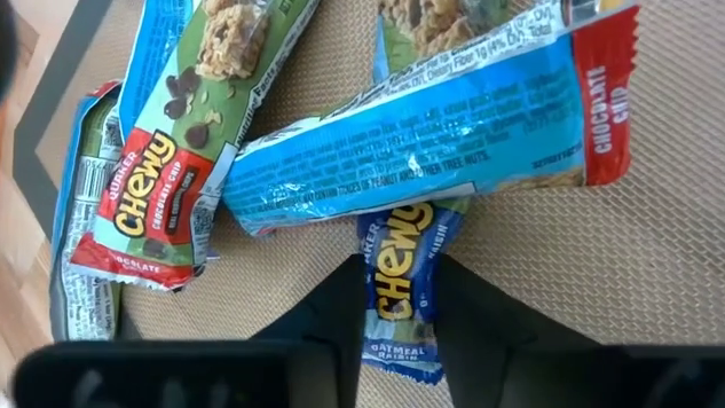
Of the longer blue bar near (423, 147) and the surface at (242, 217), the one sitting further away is the surface at (242, 217).
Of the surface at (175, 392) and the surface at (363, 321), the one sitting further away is the surface at (363, 321).
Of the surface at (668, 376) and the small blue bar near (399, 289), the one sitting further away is the small blue bar near (399, 289).
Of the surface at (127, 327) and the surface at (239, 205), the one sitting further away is the surface at (127, 327).
